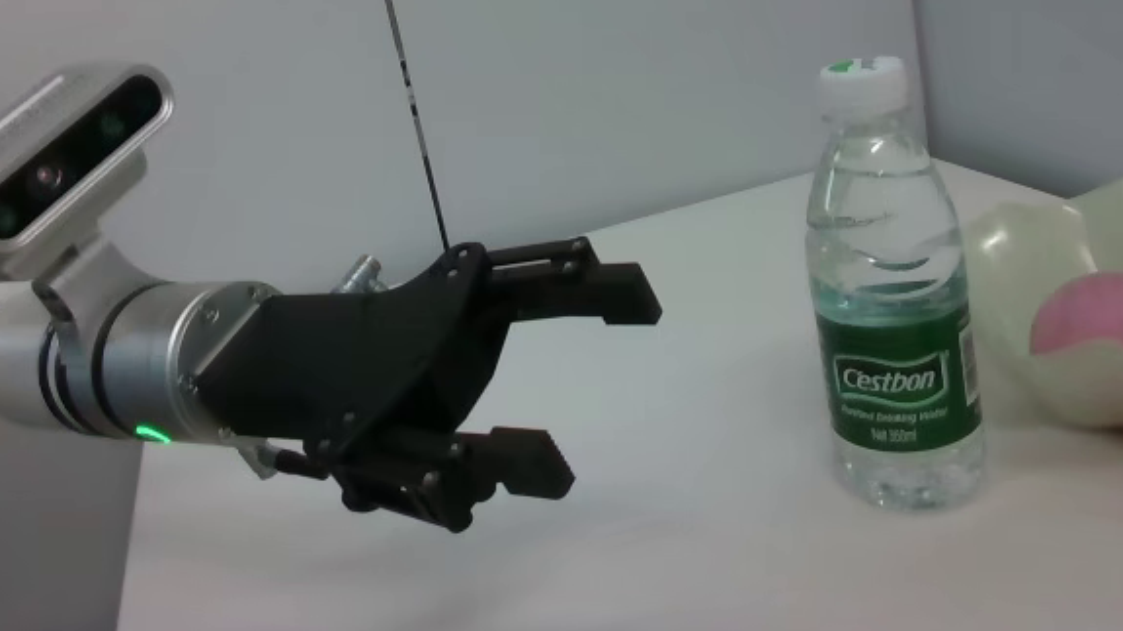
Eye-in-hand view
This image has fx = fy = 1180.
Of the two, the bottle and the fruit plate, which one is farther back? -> The fruit plate
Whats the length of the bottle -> 17.9 cm
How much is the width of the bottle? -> 5.8 cm
